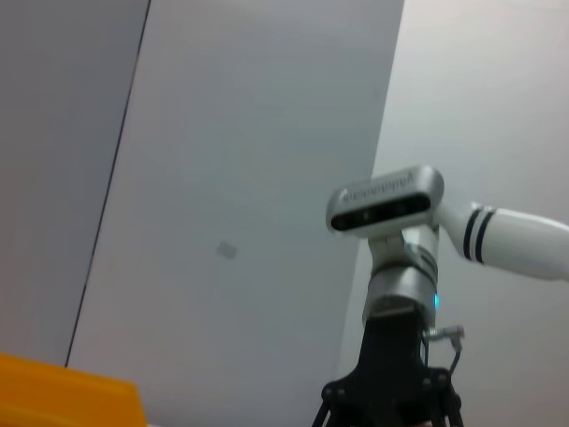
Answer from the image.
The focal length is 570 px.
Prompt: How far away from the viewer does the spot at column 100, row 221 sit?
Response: Its depth is about 0.876m.

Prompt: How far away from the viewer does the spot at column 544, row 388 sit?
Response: Its depth is about 2.243m.

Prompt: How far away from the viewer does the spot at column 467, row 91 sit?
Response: Its depth is about 2.310m.

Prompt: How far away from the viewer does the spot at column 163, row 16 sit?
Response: Its depth is about 0.909m.

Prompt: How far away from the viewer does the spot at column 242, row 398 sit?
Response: Its depth is about 0.859m.

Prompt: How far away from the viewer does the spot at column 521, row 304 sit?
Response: Its depth is about 2.249m.

